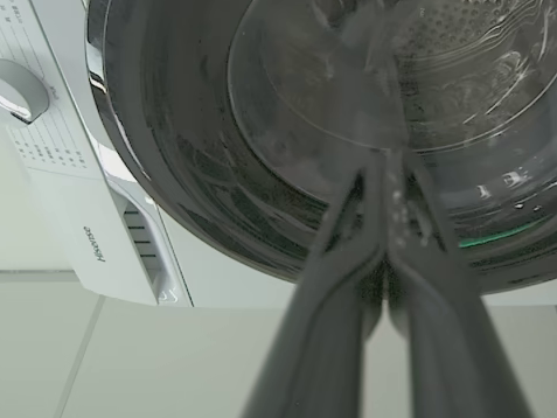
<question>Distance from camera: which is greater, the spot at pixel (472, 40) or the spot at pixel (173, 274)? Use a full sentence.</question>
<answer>Between the spot at pixel (472, 40) and the spot at pixel (173, 274), the object deeper in the scene is the spot at pixel (173, 274).</answer>
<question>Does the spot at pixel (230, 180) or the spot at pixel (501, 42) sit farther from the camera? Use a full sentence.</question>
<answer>Of the spot at pixel (230, 180) and the spot at pixel (501, 42), the one sitting further away is the spot at pixel (230, 180).</answer>
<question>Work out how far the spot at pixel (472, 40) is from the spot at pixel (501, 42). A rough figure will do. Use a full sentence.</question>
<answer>The real-world distance between the spot at pixel (472, 40) and the spot at pixel (501, 42) is approximately 1 inch.</answer>
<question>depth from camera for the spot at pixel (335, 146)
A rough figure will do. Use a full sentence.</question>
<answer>From where the picture was taken, the spot at pixel (335, 146) is about 20 inches away.</answer>
